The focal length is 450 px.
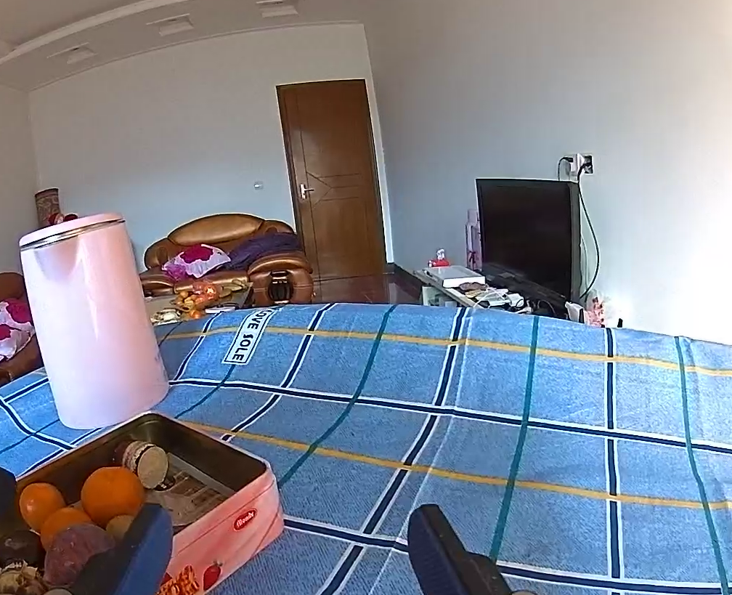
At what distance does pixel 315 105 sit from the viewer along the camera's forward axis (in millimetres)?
4211

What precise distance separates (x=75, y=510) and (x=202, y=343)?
314 mm

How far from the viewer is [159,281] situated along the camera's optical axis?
3218 mm

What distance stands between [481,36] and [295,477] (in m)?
2.469

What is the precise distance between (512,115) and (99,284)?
2116mm

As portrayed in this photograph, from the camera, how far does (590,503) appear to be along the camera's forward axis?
251 millimetres

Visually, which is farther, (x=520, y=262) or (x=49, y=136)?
(x=49, y=136)

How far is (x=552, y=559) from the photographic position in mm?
208

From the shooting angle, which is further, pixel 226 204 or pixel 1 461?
pixel 226 204

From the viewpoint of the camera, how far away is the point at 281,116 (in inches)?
163.10

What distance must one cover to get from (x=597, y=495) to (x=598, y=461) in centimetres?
4.3

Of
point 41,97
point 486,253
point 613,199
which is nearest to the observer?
point 613,199

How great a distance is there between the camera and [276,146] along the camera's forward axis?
4.178m

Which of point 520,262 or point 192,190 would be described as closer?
point 520,262

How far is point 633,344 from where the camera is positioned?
0.376 metres

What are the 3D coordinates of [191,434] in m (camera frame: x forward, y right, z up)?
(0.292, -0.125, -0.096)

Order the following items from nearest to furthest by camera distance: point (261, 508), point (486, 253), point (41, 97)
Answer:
point (261, 508)
point (486, 253)
point (41, 97)

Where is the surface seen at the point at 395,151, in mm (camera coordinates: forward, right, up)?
(4044, 308, 1376)

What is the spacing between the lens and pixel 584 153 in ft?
5.067

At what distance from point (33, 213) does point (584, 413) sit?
4.751m

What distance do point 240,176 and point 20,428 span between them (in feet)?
13.339

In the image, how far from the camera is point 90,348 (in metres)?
0.379

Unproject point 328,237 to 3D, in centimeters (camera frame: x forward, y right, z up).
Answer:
(451.3, -36.4, 60.8)
